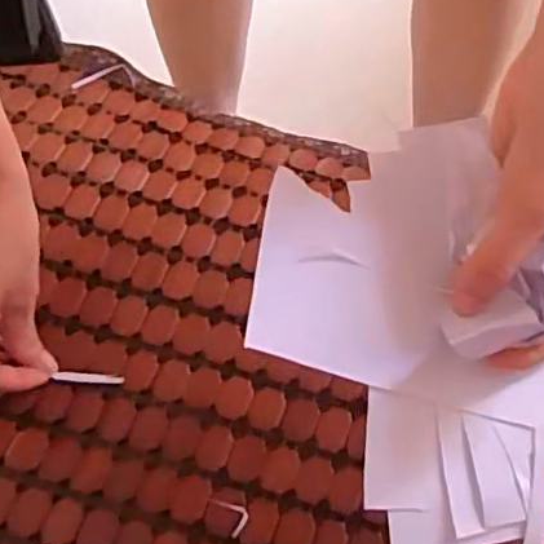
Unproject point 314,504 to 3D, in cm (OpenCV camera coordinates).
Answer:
(2.2, 11.8, 37.5)

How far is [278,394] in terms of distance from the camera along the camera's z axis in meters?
0.403

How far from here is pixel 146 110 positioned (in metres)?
0.508

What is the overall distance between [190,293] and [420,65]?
38.7 centimetres

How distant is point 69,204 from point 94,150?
43 mm

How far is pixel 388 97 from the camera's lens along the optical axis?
104.8cm

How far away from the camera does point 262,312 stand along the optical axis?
27.6 centimetres

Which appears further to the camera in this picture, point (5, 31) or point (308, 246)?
point (5, 31)

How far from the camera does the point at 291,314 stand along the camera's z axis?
10.92 inches

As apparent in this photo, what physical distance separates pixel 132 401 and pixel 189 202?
0.417ft

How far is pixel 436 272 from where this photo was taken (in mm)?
300

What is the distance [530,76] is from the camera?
0.280 metres

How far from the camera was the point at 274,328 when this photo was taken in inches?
10.82

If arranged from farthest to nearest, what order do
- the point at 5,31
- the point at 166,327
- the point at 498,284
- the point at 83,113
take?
the point at 83,113 → the point at 166,327 → the point at 5,31 → the point at 498,284

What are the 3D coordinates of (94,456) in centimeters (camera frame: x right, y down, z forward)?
(-9.1, 9.6, 39.5)

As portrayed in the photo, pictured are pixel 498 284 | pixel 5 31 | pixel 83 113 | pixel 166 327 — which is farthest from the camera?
pixel 83 113

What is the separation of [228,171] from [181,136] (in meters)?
0.043

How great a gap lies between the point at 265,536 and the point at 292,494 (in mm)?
25

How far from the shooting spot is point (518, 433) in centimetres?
29.7

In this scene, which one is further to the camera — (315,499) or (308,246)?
(315,499)

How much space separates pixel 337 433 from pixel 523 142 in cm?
18.7

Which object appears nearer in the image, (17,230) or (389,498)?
(389,498)

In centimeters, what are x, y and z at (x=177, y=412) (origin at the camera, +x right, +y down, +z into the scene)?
(-5.0, 7.5, 40.4)
